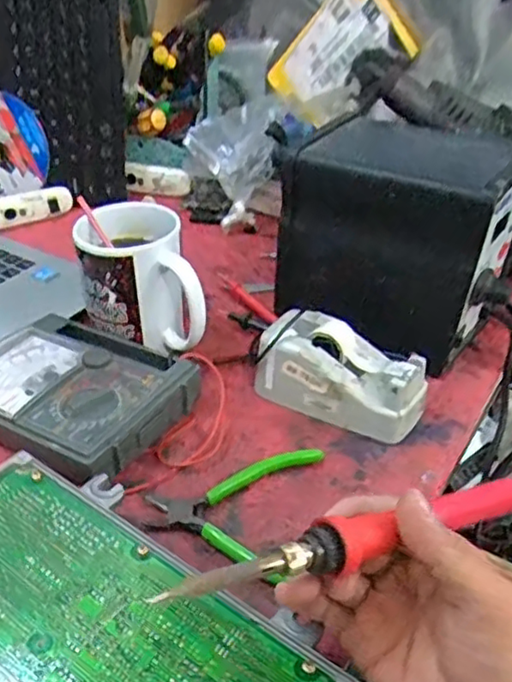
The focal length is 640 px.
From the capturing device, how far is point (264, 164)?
710 millimetres

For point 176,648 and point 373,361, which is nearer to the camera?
point 176,648

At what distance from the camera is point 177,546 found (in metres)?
0.366

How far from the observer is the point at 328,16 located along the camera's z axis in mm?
776

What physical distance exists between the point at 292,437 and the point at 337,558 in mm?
205

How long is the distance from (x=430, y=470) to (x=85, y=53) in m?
0.564

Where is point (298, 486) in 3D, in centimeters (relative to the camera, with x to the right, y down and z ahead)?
(2.7, 9.7, 41.0)

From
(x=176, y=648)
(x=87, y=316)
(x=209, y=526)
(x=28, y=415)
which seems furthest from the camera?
(x=87, y=316)

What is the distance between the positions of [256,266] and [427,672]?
0.451 meters

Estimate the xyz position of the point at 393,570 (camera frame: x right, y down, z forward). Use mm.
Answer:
(65, 108, 292)

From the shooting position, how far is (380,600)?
0.287 meters

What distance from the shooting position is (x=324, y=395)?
1.493ft

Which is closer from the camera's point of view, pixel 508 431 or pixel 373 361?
pixel 373 361

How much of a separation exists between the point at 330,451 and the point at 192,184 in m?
0.437

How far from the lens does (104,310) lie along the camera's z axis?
1.648 feet

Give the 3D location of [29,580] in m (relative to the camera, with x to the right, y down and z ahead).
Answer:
(-0.117, 0.123, 0.299)

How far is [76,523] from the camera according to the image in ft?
1.094

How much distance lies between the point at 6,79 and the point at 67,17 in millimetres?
88

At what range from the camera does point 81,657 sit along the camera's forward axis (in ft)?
0.871

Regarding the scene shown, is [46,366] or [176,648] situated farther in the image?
[46,366]

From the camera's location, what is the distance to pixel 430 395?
1.587 feet

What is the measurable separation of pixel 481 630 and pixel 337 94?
64.3 cm

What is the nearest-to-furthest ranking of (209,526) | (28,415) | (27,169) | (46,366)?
1. (209,526)
2. (28,415)
3. (46,366)
4. (27,169)
